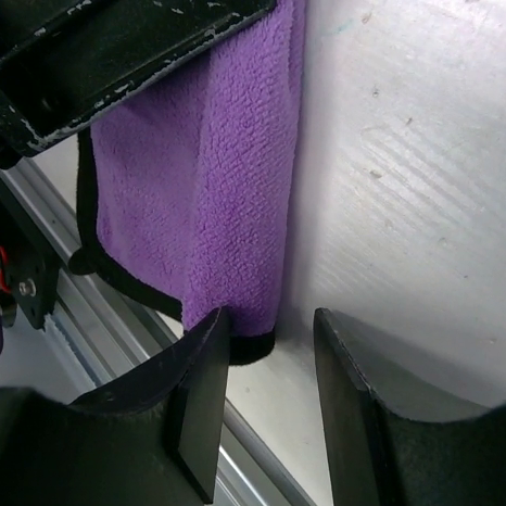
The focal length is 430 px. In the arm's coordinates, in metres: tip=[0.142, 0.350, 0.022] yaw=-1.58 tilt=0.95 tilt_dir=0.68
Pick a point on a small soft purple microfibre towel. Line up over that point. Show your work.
Small soft purple microfibre towel: at (193, 154)
Spot straight below the gripper: (279, 316)
Gap right in the picture ~ -0.034 m
Gap up in the picture ~ 0.057 m
Picture right, in the arm's axes = (cos(yaw), sin(yaw)) = (cos(-1.58), sin(-1.58)) = (-0.009, -1.000)
Picture up, in the arm's axes = (-sin(yaw), cos(yaw)) = (1.000, -0.009)
Move = gap right * picture right + gap up * picture up = -0.034 * (-0.009, -1.000) + 0.057 * (1.000, -0.009) = (0.057, 0.033) m
Target = tip + move = (0.142, 0.350) + (0.057, 0.033) = (0.199, 0.383) m
Length of the move = sqrt(0.057**2 + 0.033**2) = 0.066 m
Lined up before the move (within 0.02 m)? 0.066 >= 0.02, so no
